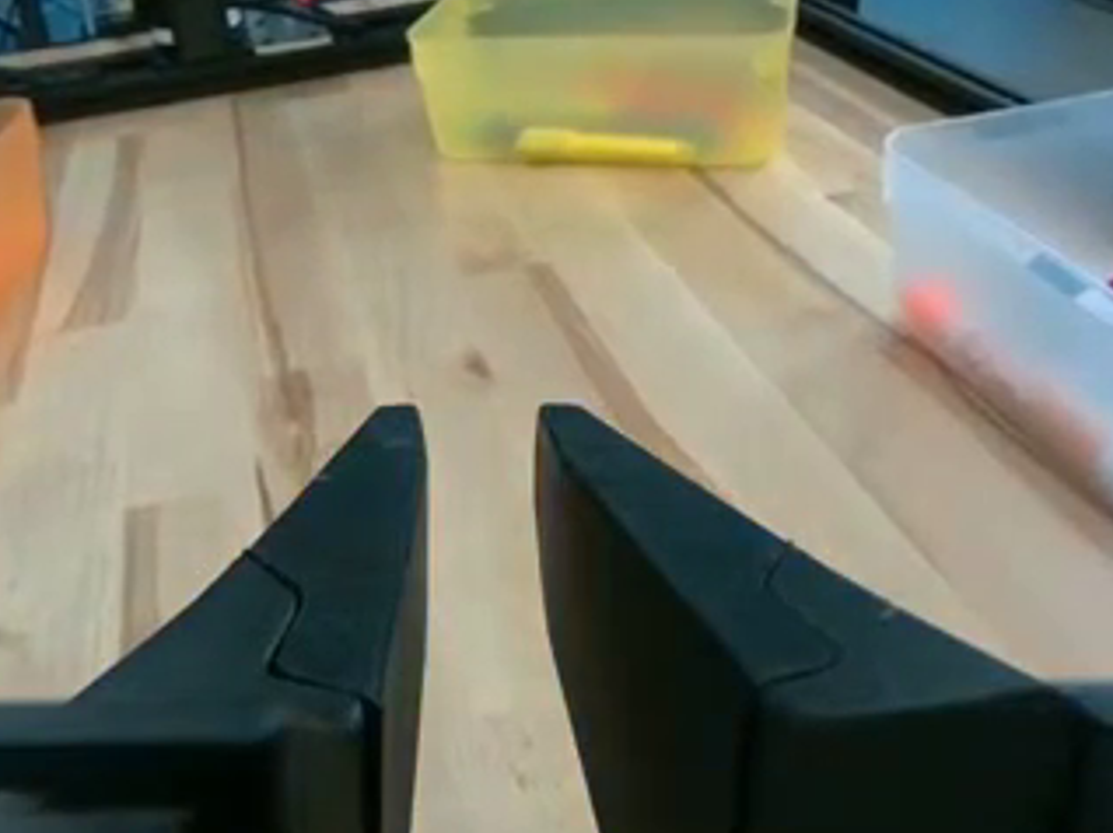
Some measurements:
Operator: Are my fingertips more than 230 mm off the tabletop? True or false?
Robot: false
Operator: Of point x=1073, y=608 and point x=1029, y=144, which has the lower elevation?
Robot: point x=1073, y=608
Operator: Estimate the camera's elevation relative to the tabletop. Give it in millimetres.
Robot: 226
